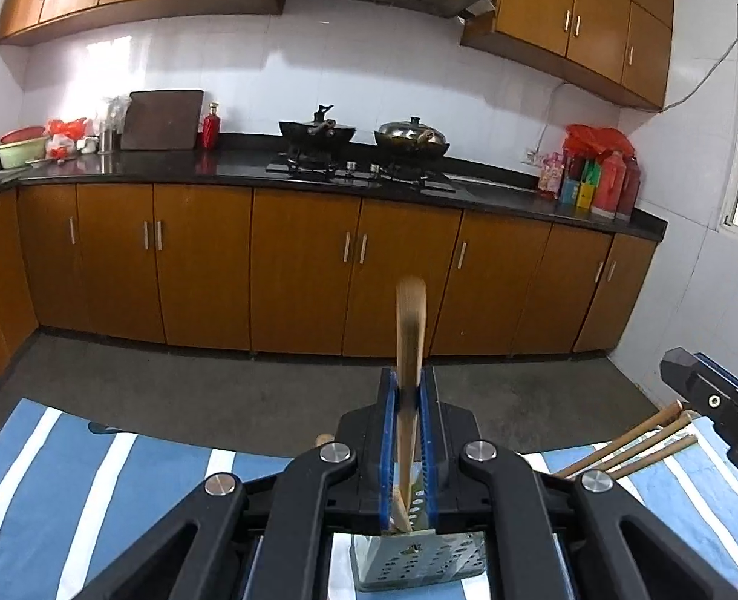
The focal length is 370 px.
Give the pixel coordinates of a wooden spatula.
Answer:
(409, 328)

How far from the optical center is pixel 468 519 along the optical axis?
0.063 m

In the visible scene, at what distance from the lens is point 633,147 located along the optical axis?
163.3cm

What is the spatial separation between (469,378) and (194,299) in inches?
47.52

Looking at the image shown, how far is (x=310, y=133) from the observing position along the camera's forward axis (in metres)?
1.259

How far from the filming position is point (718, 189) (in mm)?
1096

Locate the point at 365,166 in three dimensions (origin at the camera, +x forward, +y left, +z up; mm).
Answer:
(1430, 20, 533)

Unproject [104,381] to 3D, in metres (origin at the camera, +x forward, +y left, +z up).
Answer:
(1.205, 1.073, -0.335)

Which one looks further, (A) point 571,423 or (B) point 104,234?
(A) point 571,423

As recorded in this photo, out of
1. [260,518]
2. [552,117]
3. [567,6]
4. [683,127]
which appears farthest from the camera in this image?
[552,117]

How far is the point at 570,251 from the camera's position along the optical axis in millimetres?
1456

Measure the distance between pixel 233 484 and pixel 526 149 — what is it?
6.880 feet

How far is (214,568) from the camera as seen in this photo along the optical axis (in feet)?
0.151

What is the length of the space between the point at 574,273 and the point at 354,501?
1728 mm

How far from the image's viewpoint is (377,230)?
1309 millimetres

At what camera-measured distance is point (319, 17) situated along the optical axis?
1362 mm

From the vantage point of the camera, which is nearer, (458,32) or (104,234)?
(104,234)

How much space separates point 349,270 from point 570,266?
97.7 centimetres
